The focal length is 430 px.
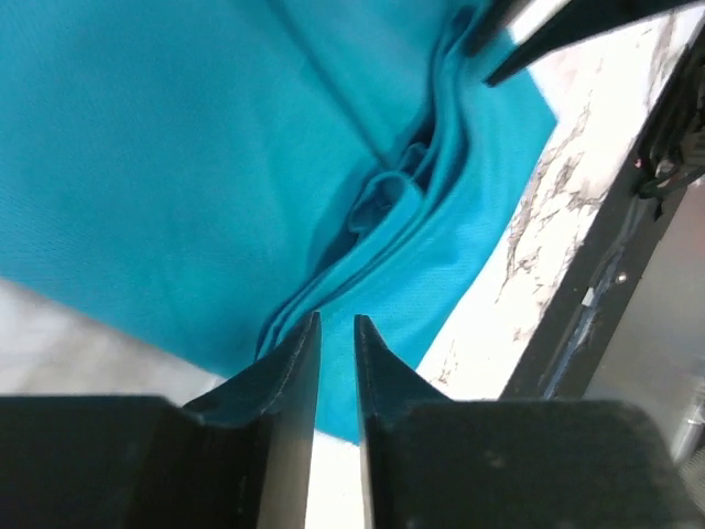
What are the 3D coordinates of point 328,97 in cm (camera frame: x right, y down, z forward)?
(-1.0, -6.7, 16.6)

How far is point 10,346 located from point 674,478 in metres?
0.160

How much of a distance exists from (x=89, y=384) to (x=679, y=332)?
61.3 cm

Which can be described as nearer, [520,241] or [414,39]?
[414,39]

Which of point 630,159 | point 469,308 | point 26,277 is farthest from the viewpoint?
point 630,159

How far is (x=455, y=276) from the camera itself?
20.7 cm

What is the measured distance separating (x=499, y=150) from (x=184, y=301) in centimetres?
16.4

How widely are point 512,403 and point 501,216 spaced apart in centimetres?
20.6

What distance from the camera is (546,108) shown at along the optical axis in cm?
24.7

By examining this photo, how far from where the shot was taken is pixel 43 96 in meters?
0.115

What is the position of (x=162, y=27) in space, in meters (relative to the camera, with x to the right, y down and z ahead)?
(-0.058, -0.072, 0.127)

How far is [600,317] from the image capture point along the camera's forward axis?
373 mm

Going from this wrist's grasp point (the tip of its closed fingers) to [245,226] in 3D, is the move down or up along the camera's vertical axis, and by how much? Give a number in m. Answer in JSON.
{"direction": "up", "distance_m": 0.035}

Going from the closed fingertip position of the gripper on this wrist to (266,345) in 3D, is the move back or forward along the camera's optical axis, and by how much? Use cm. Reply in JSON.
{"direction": "forward", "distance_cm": 2.3}

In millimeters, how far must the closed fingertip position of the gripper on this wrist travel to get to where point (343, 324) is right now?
36

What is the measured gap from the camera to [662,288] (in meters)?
0.449

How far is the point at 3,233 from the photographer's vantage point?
0.384ft

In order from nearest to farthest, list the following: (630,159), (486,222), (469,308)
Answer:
(486,222), (469,308), (630,159)

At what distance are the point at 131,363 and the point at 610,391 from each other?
1.457ft

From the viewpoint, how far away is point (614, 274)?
0.367m

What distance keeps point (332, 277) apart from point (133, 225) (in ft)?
0.244

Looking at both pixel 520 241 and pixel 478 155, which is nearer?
pixel 478 155

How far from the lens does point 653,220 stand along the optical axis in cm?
39.3

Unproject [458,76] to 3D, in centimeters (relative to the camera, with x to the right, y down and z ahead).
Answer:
(4.7, -8.8, 19.4)

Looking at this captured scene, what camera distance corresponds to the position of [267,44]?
147 mm

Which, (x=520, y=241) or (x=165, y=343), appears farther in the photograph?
(x=520, y=241)

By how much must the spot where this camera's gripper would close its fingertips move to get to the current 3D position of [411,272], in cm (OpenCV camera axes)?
(3.1, -1.7, 4.4)
